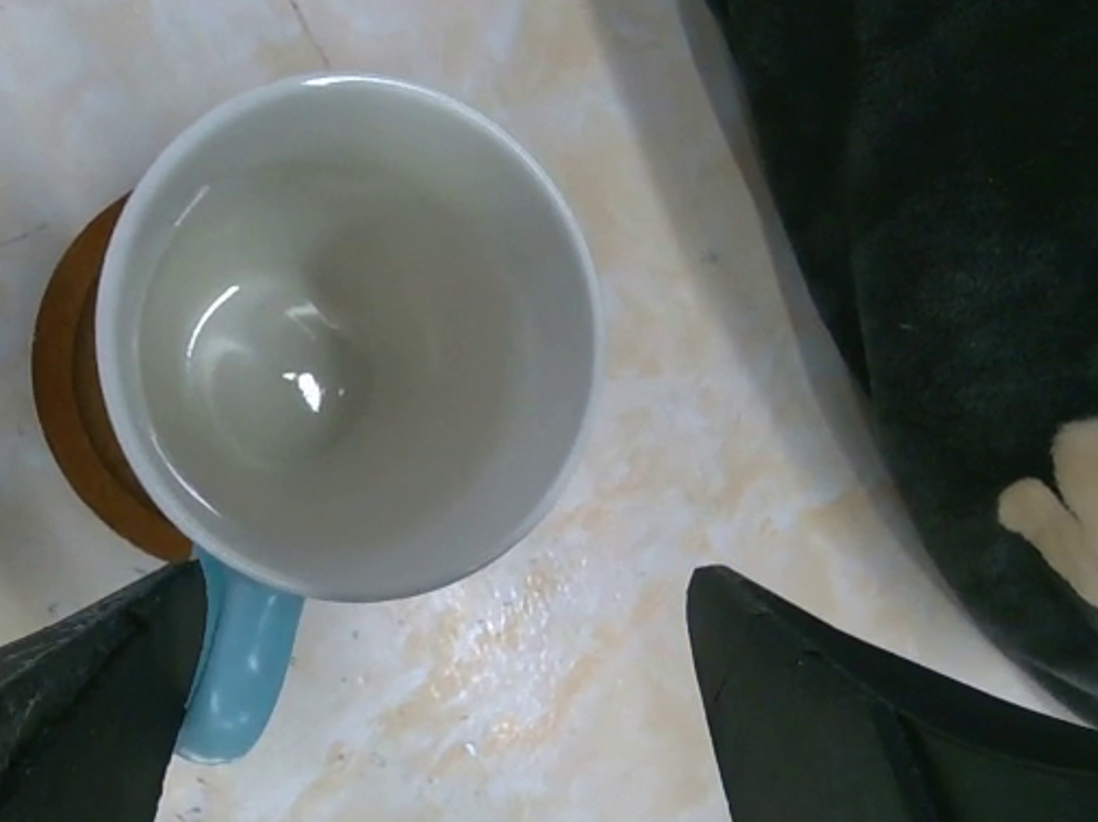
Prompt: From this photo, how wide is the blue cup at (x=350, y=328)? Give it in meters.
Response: The estimated width of the blue cup at (x=350, y=328) is 0.078 m.

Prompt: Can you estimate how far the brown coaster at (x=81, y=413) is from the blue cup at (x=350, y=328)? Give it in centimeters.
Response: Measured in 3D, the distance from the blue cup at (x=350, y=328) to the brown coaster at (x=81, y=413) is 7.3 cm.

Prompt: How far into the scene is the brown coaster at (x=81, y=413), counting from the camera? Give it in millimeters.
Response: The distance between the lens and the brown coaster at (x=81, y=413) is 212 mm.

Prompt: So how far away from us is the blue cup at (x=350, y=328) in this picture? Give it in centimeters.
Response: The blue cup at (x=350, y=328) has a depth from the camera of 23.7 cm.

